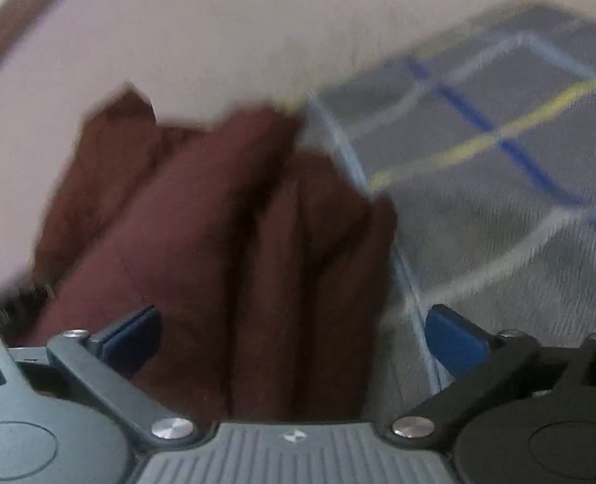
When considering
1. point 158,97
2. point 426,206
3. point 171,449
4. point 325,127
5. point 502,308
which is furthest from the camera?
point 158,97

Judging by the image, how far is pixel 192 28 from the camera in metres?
0.512

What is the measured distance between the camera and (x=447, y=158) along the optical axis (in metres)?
0.268

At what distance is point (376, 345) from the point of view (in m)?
0.205

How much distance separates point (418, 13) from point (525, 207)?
1.434ft

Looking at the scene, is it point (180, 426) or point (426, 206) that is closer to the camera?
point (180, 426)

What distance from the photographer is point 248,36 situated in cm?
52.4

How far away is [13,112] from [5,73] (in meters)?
0.073

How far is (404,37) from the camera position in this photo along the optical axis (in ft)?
1.726

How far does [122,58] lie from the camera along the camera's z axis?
53.1cm

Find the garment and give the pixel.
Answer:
(209, 239)

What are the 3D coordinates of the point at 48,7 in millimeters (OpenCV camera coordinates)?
(-398, -361, 478)

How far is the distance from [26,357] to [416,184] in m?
0.246

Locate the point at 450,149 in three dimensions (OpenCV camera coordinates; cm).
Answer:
(10.8, -6.4, 27.1)

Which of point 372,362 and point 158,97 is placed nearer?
point 372,362

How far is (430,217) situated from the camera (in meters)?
0.245

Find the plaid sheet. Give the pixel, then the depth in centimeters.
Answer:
(545, 201), 19.9 centimeters

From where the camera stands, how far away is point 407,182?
27.3 centimetres

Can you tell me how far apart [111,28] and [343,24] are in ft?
1.134
